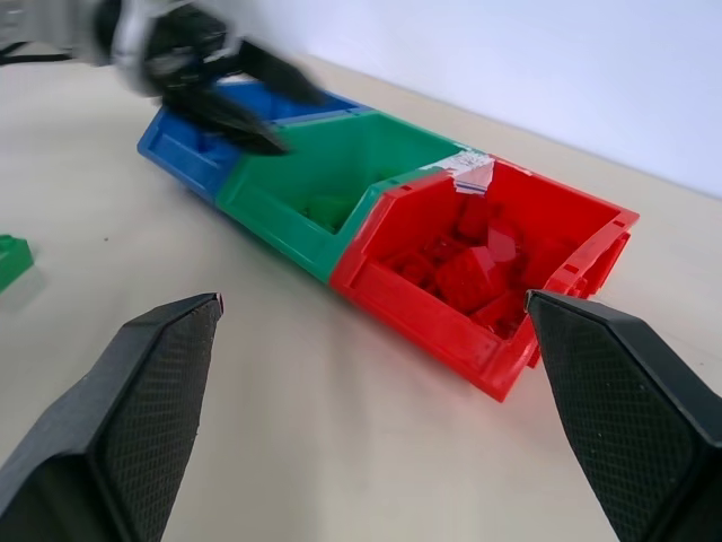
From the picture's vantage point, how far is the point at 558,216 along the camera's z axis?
12.61 inches

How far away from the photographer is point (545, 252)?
0.273 meters

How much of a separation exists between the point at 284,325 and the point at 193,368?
0.180m

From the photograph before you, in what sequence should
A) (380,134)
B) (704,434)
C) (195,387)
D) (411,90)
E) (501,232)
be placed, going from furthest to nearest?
(411,90) → (380,134) → (501,232) → (195,387) → (704,434)

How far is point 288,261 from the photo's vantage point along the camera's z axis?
0.317 meters

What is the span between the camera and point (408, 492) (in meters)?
0.190

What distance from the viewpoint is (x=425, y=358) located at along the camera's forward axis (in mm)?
256

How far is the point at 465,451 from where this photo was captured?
0.683 feet

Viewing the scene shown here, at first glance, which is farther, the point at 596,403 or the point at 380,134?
the point at 380,134

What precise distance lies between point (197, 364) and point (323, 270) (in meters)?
0.187

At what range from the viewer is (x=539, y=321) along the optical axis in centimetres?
9.7

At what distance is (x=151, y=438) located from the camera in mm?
66

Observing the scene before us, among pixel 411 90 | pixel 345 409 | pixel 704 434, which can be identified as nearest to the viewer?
pixel 704 434

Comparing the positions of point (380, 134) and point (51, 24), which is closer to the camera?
point (51, 24)

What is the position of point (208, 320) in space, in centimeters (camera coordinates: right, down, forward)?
(-3.0, 1.0, 9.2)

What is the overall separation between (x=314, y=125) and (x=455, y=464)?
25.9 centimetres

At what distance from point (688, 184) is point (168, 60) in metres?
0.631

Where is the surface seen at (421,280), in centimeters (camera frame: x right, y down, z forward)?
(4.1, 0.7, 27.7)

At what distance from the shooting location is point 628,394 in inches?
2.63

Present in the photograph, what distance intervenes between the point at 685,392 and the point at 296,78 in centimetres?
30.4

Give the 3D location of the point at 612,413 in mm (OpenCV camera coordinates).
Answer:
(41, 23, 71)

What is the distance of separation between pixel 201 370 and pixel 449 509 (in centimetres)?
14.4

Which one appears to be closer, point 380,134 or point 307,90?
point 307,90
